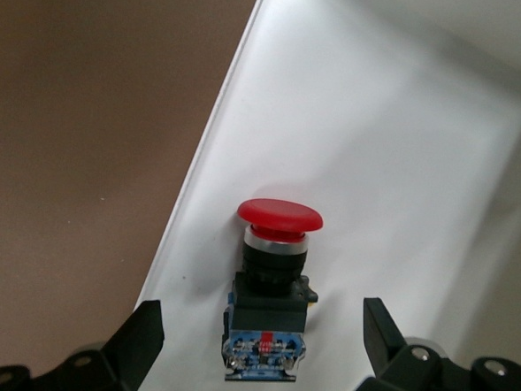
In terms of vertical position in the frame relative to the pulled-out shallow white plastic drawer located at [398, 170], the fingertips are further down.
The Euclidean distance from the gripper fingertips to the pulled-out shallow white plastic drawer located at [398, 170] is 9.8 centimeters.
